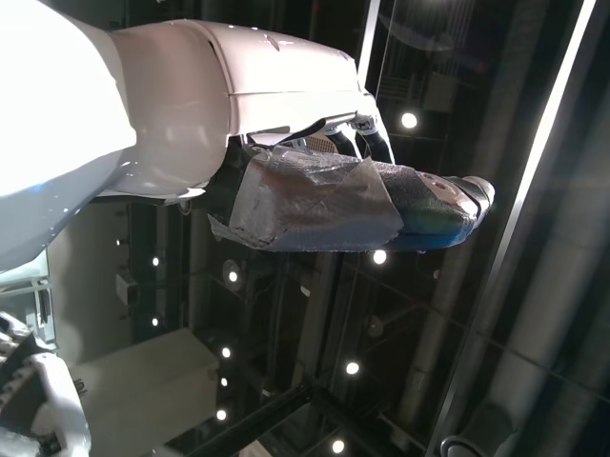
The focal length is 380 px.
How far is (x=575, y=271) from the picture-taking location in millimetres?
2102

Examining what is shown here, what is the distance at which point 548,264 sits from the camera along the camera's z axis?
7.216ft

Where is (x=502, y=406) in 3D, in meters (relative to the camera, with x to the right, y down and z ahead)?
(1.292, 1.220, 2.566)

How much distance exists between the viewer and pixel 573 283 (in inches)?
83.58

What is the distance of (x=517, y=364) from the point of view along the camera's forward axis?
2.448 m

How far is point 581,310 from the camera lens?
2119 millimetres

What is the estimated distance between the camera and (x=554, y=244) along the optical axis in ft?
7.063

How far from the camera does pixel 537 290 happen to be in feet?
7.461

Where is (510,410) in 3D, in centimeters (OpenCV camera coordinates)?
(133.2, 124.0, 254.1)

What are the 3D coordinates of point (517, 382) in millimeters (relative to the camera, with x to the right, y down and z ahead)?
(1339, 1017, 2472)

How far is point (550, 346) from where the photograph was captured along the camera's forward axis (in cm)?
228.3

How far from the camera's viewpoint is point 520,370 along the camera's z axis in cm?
243.6
